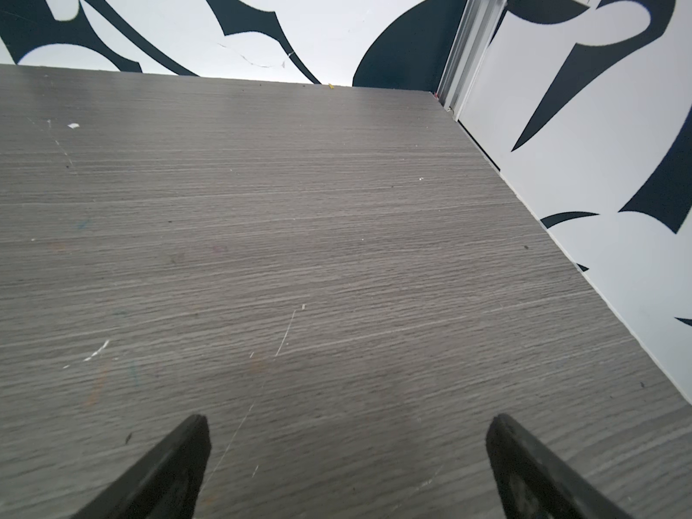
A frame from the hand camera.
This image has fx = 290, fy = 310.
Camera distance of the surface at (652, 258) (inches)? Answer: 9.8 in
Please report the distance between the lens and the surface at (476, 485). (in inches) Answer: 5.4 in
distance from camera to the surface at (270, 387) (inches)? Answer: 5.9 in
